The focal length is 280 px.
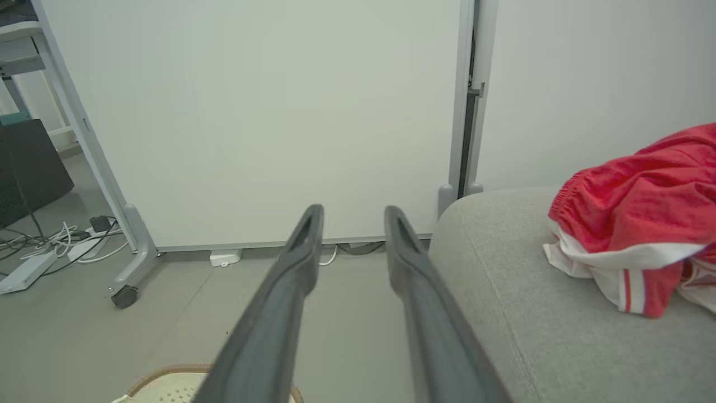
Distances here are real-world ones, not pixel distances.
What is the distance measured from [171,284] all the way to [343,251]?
554 mm

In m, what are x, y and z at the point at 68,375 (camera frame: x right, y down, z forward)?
(-0.676, 0.412, 0.592)

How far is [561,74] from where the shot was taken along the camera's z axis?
2.027 ft

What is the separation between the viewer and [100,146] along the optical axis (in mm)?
746

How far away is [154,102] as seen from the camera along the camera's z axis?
2.239ft

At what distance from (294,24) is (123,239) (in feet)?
3.686

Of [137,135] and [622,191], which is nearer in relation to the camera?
[622,191]

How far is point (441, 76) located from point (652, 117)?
0.550 m

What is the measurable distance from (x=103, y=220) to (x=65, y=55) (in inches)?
30.64

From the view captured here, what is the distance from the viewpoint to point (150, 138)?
727 millimetres

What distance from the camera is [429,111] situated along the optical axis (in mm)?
675

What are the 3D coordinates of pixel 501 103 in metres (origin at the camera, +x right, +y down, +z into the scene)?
(0.354, -0.237, 0.659)

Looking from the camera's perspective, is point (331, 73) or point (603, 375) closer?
point (603, 375)

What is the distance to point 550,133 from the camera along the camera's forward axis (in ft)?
2.247

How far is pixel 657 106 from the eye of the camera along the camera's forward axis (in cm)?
63.1

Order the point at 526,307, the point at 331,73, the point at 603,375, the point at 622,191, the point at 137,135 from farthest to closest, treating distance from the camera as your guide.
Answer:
the point at 137,135 > the point at 331,73 > the point at 526,307 > the point at 622,191 > the point at 603,375

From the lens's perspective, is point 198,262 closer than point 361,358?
No

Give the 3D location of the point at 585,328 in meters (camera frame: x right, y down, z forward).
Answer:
(0.200, 0.112, 0.229)

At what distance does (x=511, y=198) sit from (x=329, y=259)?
0.596 meters

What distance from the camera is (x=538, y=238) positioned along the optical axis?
1.117 feet

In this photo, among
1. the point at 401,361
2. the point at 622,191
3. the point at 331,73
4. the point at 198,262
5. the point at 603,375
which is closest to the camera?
the point at 603,375

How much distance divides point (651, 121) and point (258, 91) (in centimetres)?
98.8

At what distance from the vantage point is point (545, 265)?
0.986 feet
